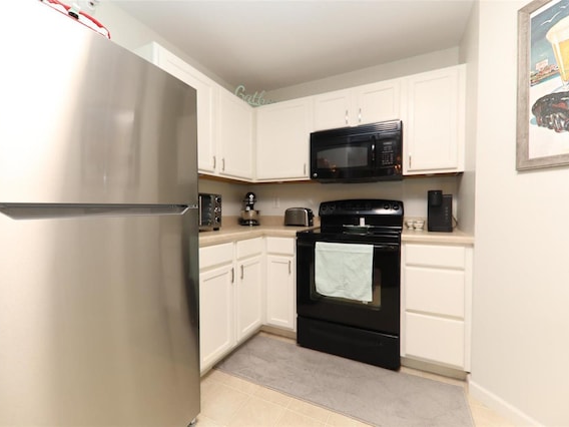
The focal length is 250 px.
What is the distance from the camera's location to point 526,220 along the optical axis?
1154 mm

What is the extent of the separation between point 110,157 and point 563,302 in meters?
1.90

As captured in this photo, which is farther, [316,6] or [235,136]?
[235,136]

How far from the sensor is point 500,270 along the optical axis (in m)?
1.26

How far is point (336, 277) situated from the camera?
1738 mm

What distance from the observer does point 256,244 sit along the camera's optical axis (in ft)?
6.49

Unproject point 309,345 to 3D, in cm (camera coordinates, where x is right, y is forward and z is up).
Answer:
(19, 187, -100)

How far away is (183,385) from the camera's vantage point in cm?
114

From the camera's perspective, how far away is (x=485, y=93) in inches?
52.1

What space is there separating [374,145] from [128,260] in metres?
1.74

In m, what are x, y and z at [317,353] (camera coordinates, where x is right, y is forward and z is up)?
(0.25, 1.83, -1.04)

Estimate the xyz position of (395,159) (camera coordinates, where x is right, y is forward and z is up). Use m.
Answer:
(0.85, 1.83, 0.41)

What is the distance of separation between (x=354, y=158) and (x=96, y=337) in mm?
1857

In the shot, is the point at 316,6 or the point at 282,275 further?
the point at 282,275

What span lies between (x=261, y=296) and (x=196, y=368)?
88 centimetres

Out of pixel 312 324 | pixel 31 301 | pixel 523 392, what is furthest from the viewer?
pixel 312 324

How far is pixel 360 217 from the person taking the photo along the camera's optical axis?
7.05ft

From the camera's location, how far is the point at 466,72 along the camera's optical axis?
1.63m

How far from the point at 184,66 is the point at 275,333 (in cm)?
209

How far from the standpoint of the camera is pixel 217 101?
189cm

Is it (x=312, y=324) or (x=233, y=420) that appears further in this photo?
(x=312, y=324)

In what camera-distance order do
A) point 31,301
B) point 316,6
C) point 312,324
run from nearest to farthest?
point 31,301 < point 316,6 < point 312,324

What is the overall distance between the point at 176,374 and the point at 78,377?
0.40m
